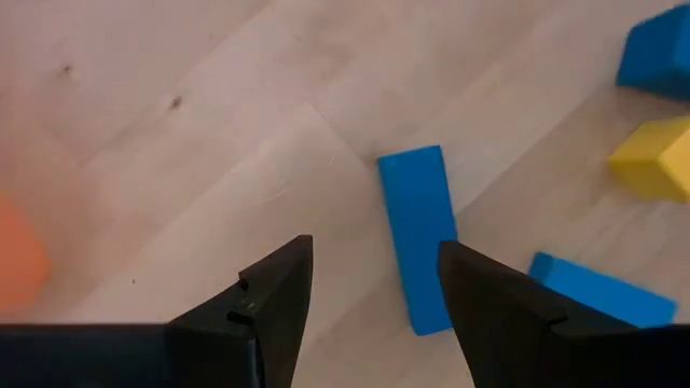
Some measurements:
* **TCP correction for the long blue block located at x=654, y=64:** 13 centimeters right / 6 centimeters up.
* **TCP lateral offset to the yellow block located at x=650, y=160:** 13 centimeters right.
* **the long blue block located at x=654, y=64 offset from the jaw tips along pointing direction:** 8 centimeters.
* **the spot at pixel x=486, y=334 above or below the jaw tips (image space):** Below.
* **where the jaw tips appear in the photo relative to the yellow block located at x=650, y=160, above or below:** Below.
